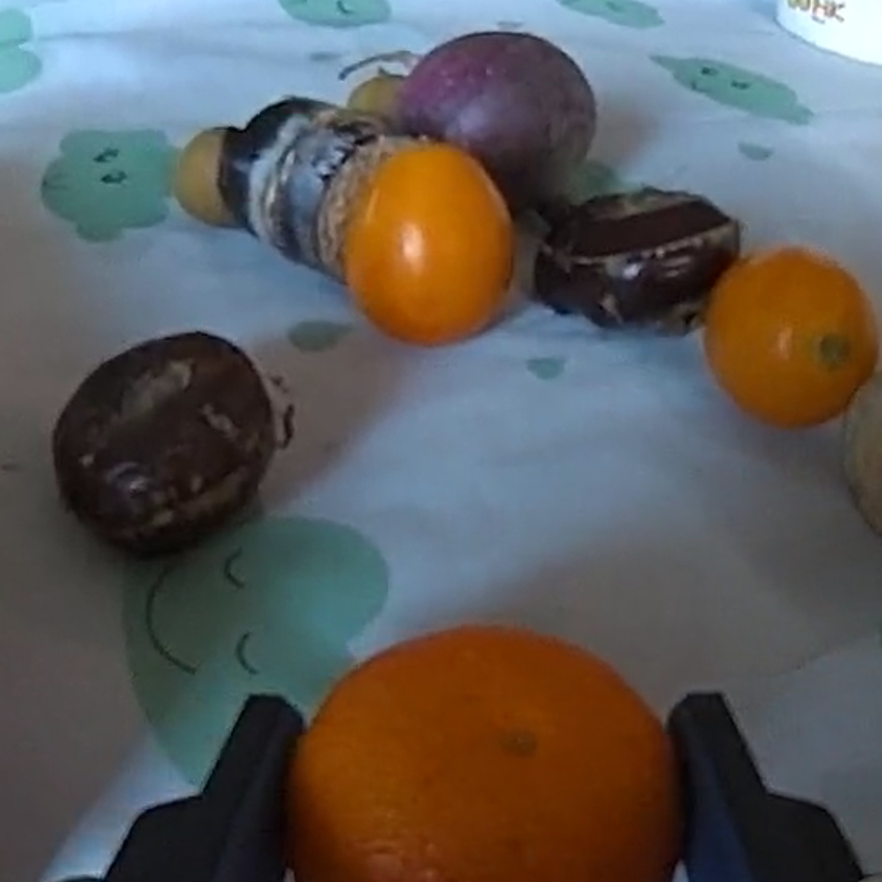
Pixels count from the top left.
How wide should I open the fingers to get around the dark brown fruit at <173, 431>? Tell me briefly. About 1.5 inches.
Work out how far the dark purple round fruit at <498, 95> is from the camera's viewpoint. Tell me briefly. It's roughly 8.4 inches from the lens.
